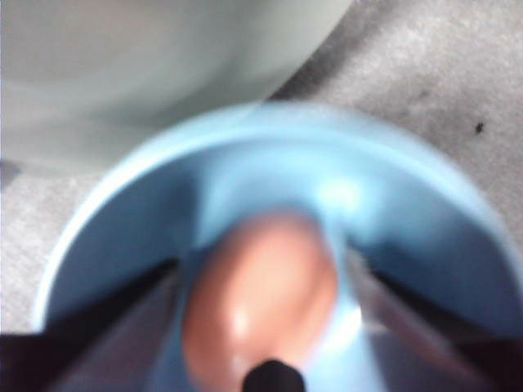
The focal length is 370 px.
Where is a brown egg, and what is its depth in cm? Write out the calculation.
Pixel: (262, 298)
Edges: (202, 274), (316, 339)
Apparent size = sqrt((316 - 202)^2 + (339 - 274)^2) = 131 px
Real size: about 4.1 cm
Depth = focal length * real size / apparent size = 370 * 4.1 / 131 = 11.6 cm
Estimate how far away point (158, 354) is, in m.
0.120
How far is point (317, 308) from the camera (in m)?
0.112
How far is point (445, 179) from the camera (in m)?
0.095
